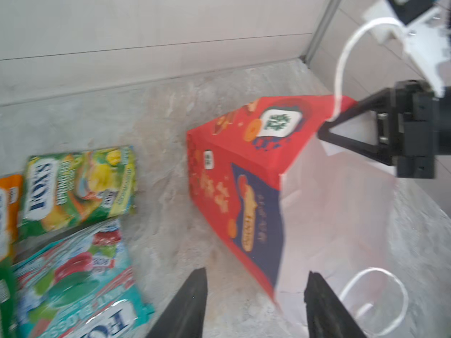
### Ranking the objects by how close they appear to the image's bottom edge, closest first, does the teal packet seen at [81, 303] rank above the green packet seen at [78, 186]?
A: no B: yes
B

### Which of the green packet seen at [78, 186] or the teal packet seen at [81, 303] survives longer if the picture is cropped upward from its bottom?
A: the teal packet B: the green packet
B

